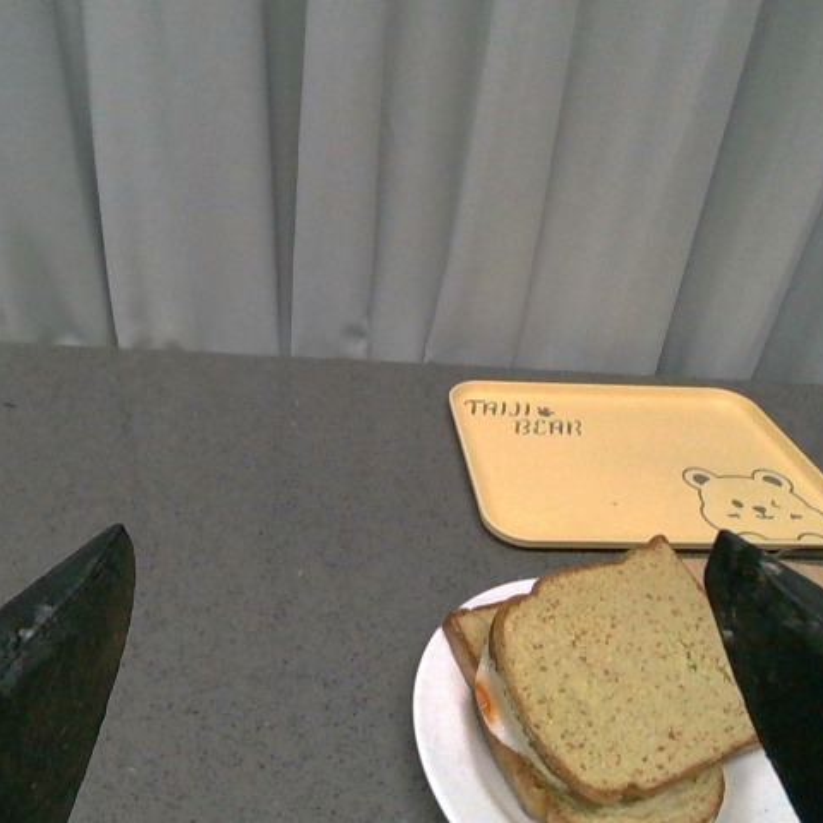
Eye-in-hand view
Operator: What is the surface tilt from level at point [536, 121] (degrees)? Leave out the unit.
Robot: 89
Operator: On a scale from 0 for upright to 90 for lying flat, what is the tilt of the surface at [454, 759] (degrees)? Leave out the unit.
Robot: 64
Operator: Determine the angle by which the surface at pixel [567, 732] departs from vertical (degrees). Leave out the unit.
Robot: 71
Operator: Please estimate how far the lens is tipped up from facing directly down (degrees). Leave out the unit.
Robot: 59
